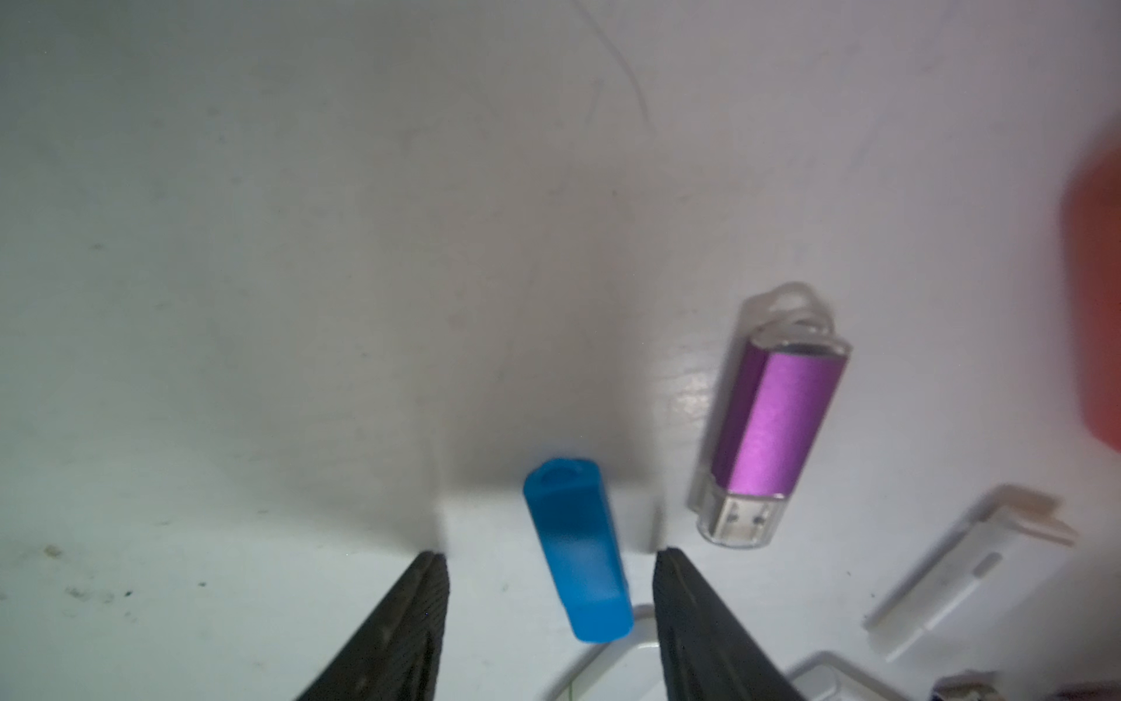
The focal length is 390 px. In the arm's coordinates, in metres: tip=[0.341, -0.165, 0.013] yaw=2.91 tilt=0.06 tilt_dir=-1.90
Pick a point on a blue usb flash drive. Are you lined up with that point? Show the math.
Blue usb flash drive: at (566, 498)
Going straight down, the gripper lands at: (556, 569)
Gap right in the image ≈ 0.002 m
Gap up in the image ≈ 0.021 m
Image right, in the arm's axes = (cos(yaw), sin(yaw)) = (cos(2.91), sin(2.91)) = (-0.973, 0.230)
Image up, in the arm's axes = (-sin(yaw), cos(yaw)) = (-0.230, -0.973)
Move = gap right × image right + gap up × image up = 0.002 × (-0.973, 0.230) + 0.021 × (-0.230, -0.973) = (-0.007, -0.020) m
New position = tip + move = (0.341, -0.165) + (-0.007, -0.020) = (0.334, -0.185) m
Distance to move = √((-0.007)² + (-0.020)²) = 0.021 m
Lined up (within 0.02 m)? 0.021 ≥ 0.02, so no
